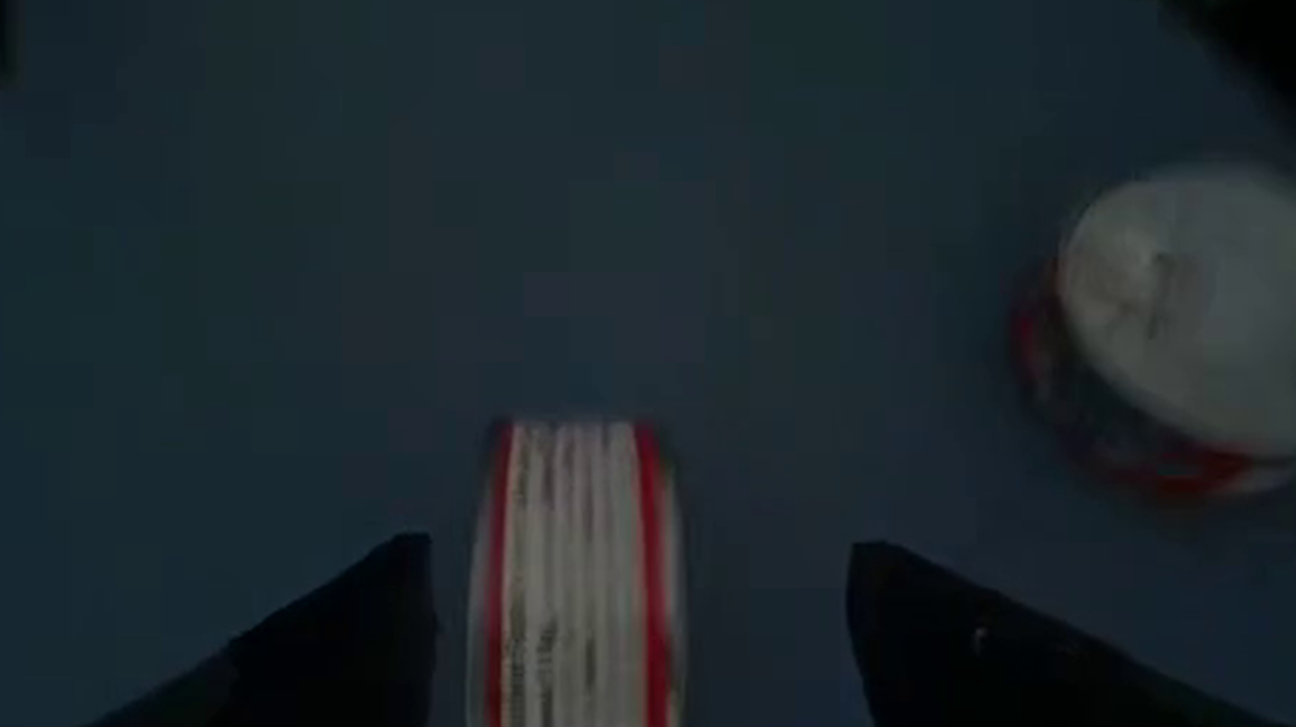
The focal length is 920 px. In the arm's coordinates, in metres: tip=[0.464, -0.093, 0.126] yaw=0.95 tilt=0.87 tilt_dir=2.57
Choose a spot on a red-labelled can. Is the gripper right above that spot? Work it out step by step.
Red-labelled can: pixel (575, 629)
Going straight down, the gripper lands at: (658, 667)
Error right in the image ≈ -0.012 m
Error up in the image ≈ 0.005 m
Image right, in the arm's axes = (cos(yaw), sin(yaw)) = (cos(0.95), sin(0.95)) = (0.582, 0.813)
Image up, in the arm's axes = (-sin(yaw), cos(yaw)) = (-0.813, 0.582)
Move = error right × image right + error up × image up = -0.012 × (0.582, 0.813) + 0.005 × (-0.813, 0.582) = (-0.011, -0.007) m
Goal = tip + move = (0.464, -0.093) + (-0.011, -0.007) = (0.453, -0.100) m
Distance to move = √((-0.011)² + (-0.007)²) = 0.013 m
Lined up (within 0.02 m)? 0.013 < 0.02, so yes
